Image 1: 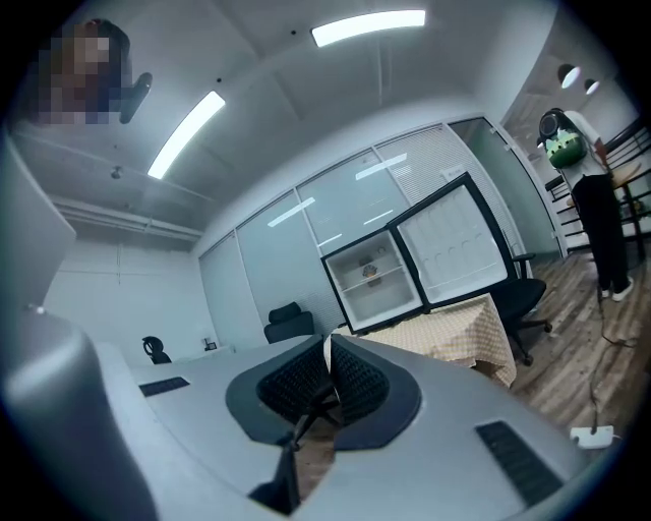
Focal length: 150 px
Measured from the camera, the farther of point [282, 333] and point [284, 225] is point [284, 225].
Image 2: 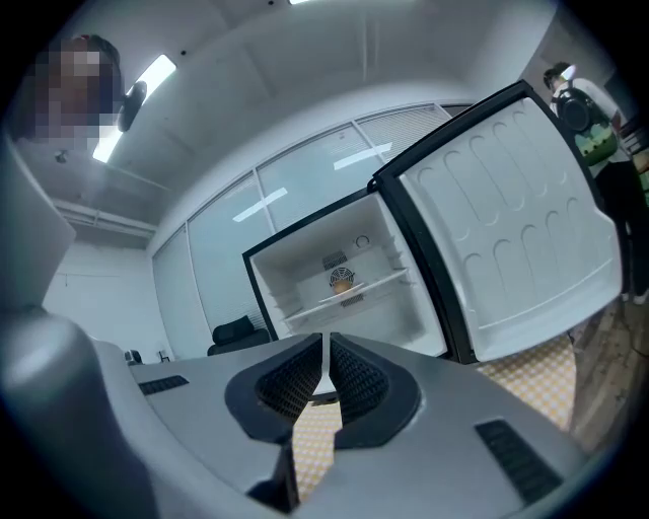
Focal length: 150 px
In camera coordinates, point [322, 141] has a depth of 124cm.
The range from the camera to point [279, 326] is 38cm.
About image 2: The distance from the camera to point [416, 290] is 34cm.
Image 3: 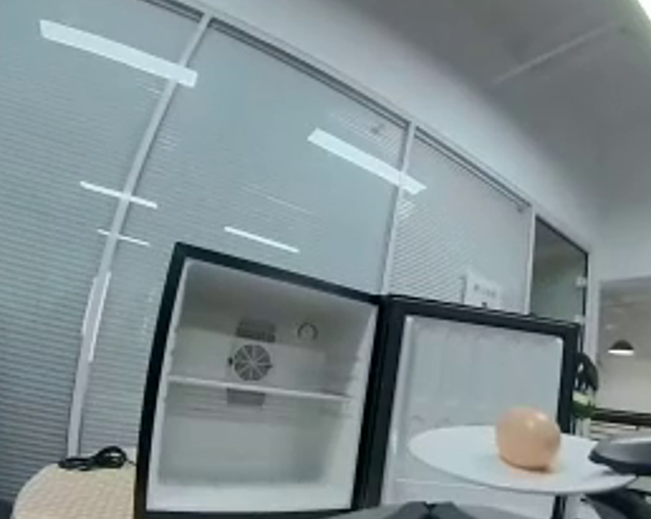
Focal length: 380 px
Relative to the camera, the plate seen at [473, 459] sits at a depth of 20cm.
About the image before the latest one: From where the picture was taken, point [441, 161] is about 21cm away.
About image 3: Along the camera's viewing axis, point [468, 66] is 226cm out.
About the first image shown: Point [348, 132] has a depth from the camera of 166cm.
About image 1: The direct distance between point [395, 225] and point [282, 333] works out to 137cm.
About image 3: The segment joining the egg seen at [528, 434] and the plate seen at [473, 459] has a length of 4cm.
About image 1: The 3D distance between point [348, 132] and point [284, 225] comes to 148cm.
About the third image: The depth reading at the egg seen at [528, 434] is 19cm.
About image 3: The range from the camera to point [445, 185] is 201cm.
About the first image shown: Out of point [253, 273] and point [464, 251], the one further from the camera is point [253, 273].
